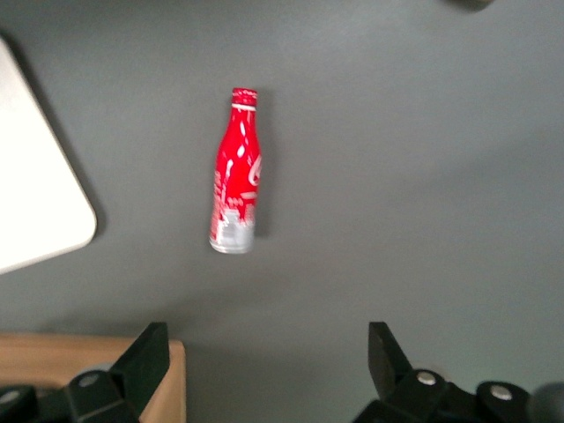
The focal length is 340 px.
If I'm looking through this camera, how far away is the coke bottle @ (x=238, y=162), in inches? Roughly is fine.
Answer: 15 inches
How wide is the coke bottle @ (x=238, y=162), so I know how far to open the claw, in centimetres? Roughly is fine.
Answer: 5 centimetres
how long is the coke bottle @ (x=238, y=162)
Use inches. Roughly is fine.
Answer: 7 inches
